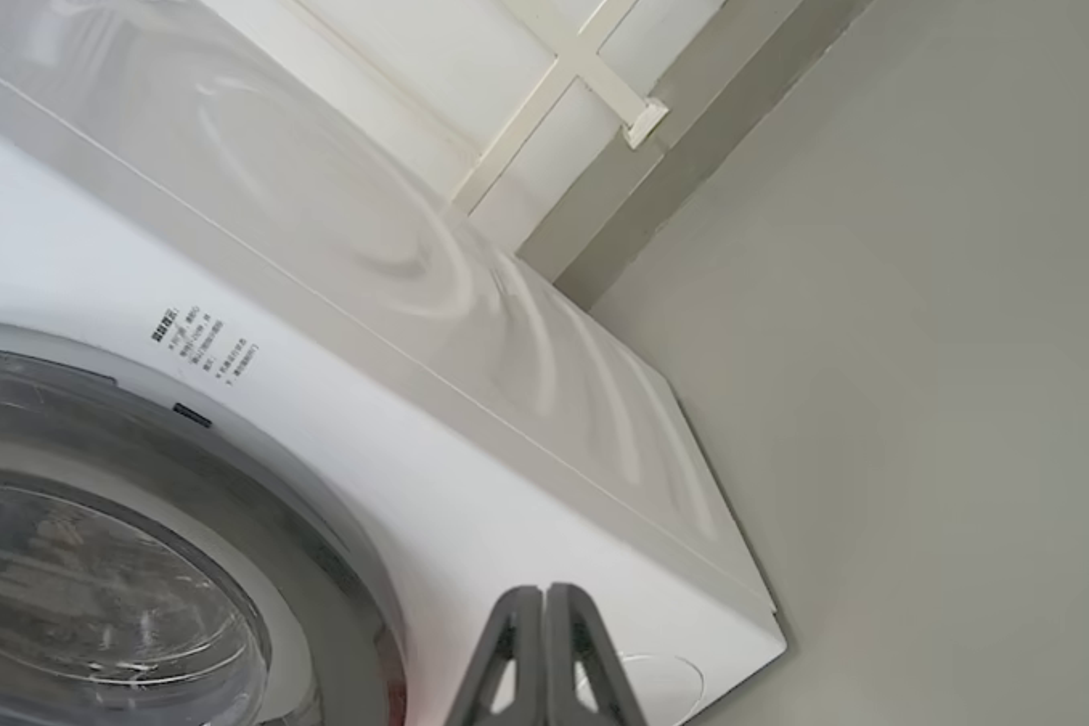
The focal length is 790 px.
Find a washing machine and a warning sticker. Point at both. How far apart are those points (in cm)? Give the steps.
Washing machine: at (60, 431), depth ≈ 37.9 cm
Warning sticker: at (195, 334), depth ≈ 40.5 cm
Offset across the image ≈ 7.5 cm
Depth offset = 40.5 - 37.9 = 2.6 cm
Straight-line distance = √(offset across the image² + depth offset²) = √(7.5² + 2.6²) = 7.9 cm
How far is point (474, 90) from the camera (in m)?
1.170
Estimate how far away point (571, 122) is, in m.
1.206
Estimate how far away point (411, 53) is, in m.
1.133
